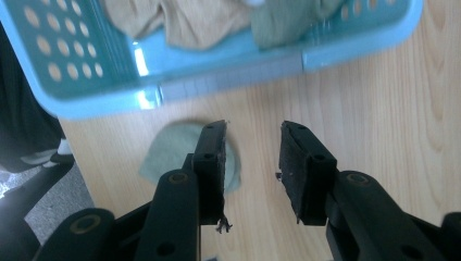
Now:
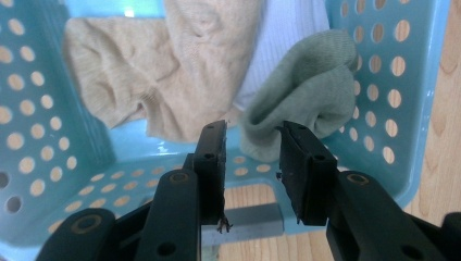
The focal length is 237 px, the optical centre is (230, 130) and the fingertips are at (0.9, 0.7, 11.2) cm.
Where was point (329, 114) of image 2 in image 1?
out of view
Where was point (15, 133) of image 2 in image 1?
[51, 15]
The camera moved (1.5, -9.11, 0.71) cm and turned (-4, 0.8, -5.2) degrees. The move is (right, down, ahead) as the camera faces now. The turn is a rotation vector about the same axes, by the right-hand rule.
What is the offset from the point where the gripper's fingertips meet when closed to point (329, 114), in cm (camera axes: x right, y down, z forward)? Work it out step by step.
Match in image 1: out of view, so can't triangulate
Depth by eye ≈ 14.2 cm
Right of the camera = (x - centre x) × depth / focal length = (329 - 230) × 14.2 / 237 = 5.9 cm
Down from the camera = (y - centre y) × depth / focal length = (114 - 130) × 14.2 / 237 = -1.0 cm
Offset = (right, down, depth) - fingertips = (5.9, -1.0, 14.2) - (0.9, 0.7, 11.2) = (5.0, -1.7, 3.0) cm
Between the fingers? no
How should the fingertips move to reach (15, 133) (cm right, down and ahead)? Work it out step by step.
Match in image 1: (51, 15)
Lens distortion: small
Corrected for the turn = (51, 15) rotated by (4, -0.8, 5.2) degrees = (51, -25)
Parallax in y = -25 - 133 = -158 px
Pixels from centre = -25 - 130 = -155 px
Depth = (focal length × move down - pixels from centre × move ahead) / parallax = (237 × (-9.11) - (-155) × 0.71) / (-158) = (-2159.07 - (-110.05)) / (-158) = -2049.02 / (-158) = 13.0 cm
Right of the camera = (x - centre x) × depth / focal length = (15 - 230) × 13.0 / 237 = -11.8 cm
Down from the camera = (y - centre y) × depth / focal length = (133 - 130) × 13.0 / 237 = 0.2 cm
Offset = (right, down, depth) - fingertips = (-11.8, 0.2, 13.0) - (0.9, 0.7, 11.2) = (-12.7, -0.5, 1.8) cm
Between the fingers? no
